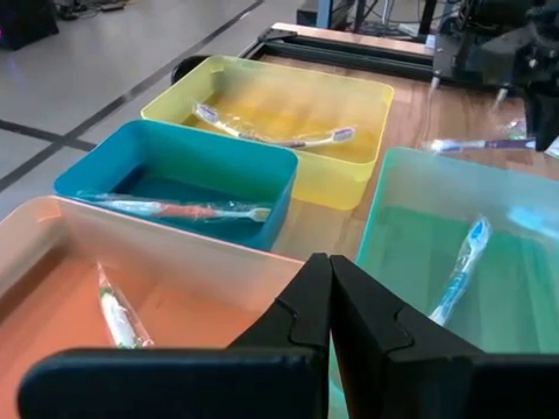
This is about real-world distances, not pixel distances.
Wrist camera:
- direct distance point (458,130)–point (199,23): 382.5cm.
- depth diff point (199,23) - point (359,207): 337.3cm.
- point-to-point distance point (500,77)–point (249,231): 29.4cm.
